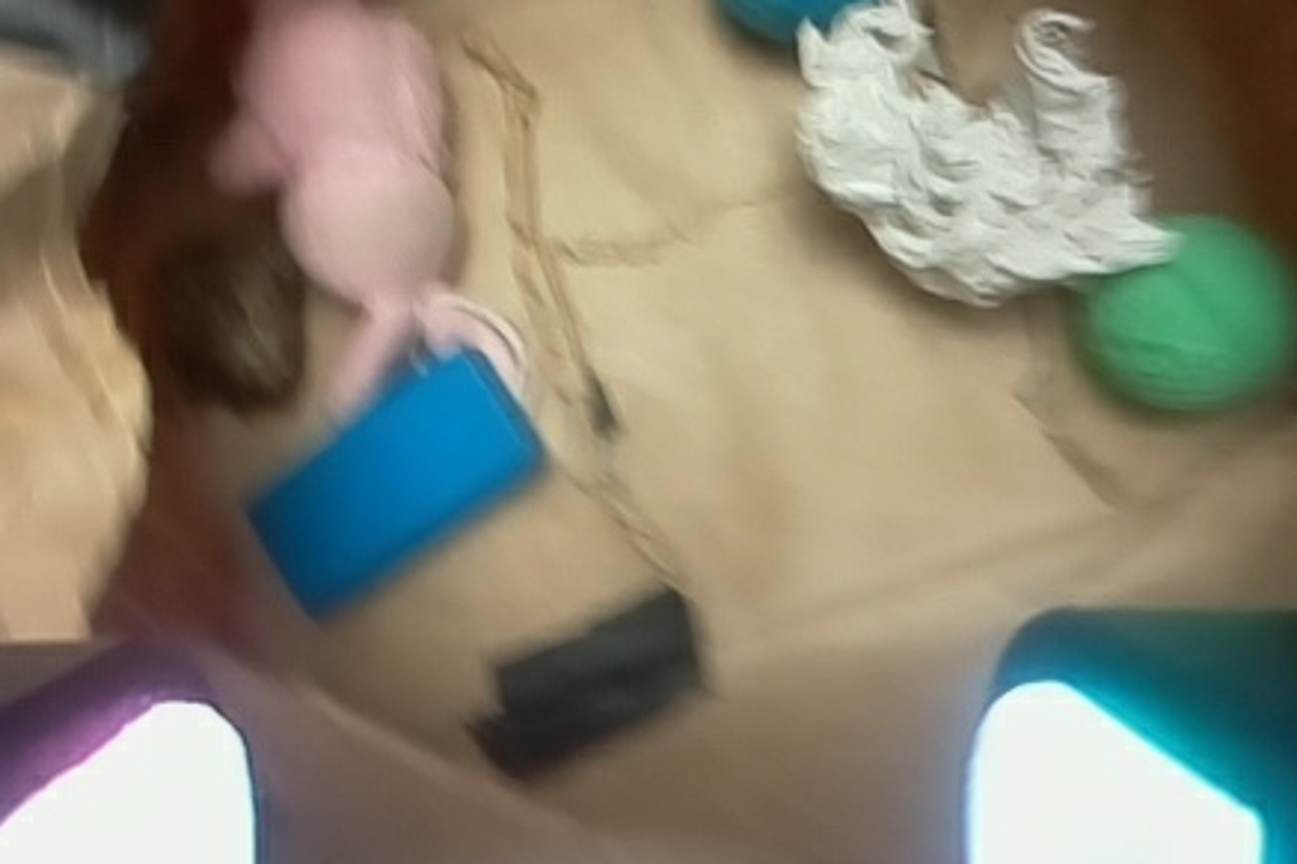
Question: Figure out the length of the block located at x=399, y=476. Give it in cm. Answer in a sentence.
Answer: At its longest, the block located at x=399, y=476 measures roughly 6.0 cm.

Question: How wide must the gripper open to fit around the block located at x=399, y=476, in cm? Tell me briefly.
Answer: The block located at x=399, y=476 measures 2.9 cm across.

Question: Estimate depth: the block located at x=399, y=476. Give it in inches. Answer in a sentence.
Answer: The z-distance from the camera to the block located at x=399, y=476 is 7.8 in.

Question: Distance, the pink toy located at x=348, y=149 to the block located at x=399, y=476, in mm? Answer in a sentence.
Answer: The vector from the pink toy located at x=348, y=149 to the block located at x=399, y=476 has a length of 65 mm.

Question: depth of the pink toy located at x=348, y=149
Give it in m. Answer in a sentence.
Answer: The z-distance from the camera to the pink toy located at x=348, y=149 is 0.189 m.

